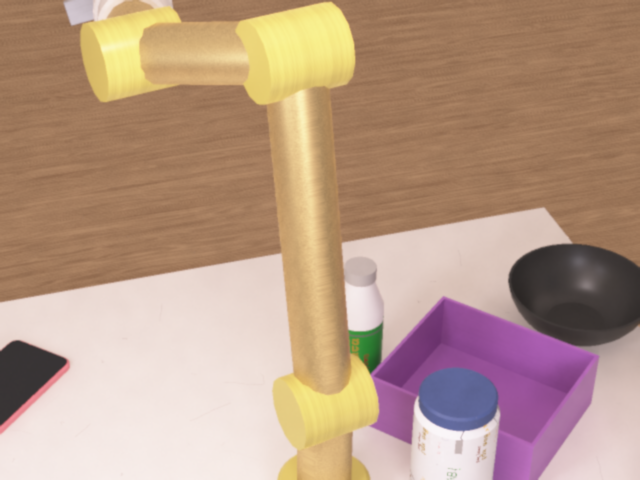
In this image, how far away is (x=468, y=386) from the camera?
43.90 inches

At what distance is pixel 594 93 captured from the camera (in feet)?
11.603

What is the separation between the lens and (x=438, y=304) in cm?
131.3

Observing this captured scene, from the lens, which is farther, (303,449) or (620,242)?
(620,242)

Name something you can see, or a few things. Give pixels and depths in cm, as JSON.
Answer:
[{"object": "bowl", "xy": [577, 293], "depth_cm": 141.7}, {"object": "bin", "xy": [514, 370], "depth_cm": 131.7}]

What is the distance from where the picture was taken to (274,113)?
97.2 centimetres

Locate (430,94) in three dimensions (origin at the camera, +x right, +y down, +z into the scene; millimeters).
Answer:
(294, -387, 3525)

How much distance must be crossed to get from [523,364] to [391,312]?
163mm

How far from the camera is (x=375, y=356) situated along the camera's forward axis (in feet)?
4.148

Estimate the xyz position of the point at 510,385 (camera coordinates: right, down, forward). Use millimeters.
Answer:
(187, 143, 1302)

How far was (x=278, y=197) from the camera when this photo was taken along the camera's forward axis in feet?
3.307

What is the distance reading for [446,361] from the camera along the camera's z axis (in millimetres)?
1331

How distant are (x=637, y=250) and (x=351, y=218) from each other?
64.7 centimetres

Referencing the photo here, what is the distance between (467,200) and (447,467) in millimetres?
2037

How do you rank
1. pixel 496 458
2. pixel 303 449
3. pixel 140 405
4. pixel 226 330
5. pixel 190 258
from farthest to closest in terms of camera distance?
pixel 190 258 → pixel 226 330 → pixel 140 405 → pixel 496 458 → pixel 303 449

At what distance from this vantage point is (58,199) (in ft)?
10.180

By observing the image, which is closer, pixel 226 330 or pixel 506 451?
pixel 506 451

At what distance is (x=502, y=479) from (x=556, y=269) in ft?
1.003
